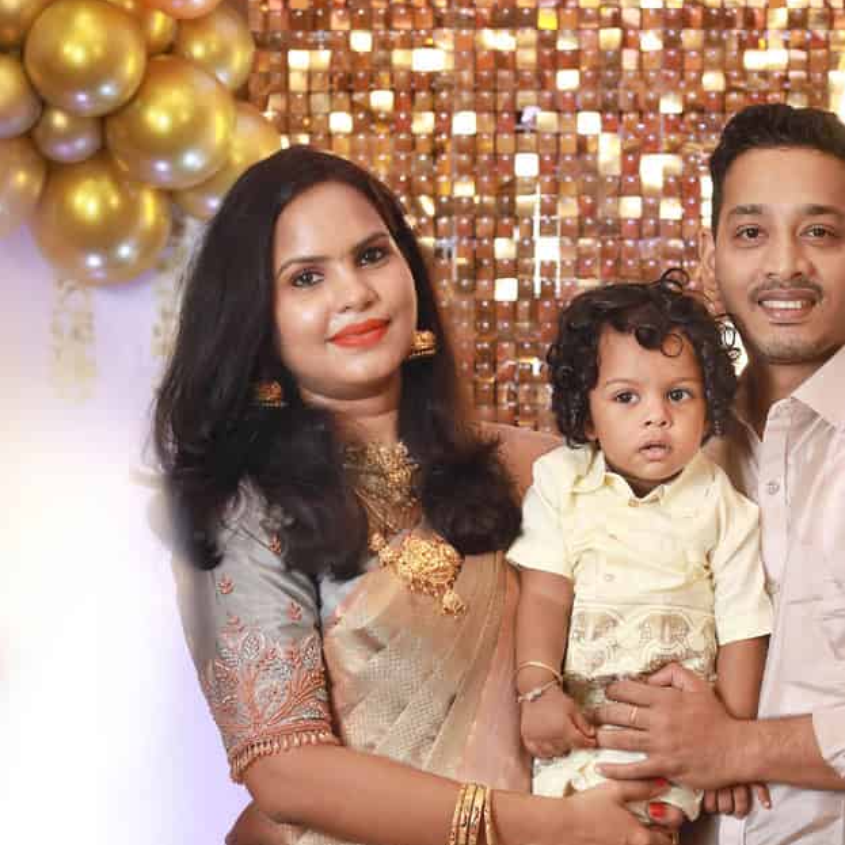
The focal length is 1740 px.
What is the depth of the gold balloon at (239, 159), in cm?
290.4
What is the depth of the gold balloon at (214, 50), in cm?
290.8
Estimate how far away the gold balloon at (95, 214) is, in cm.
284.6
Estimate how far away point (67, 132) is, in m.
2.756
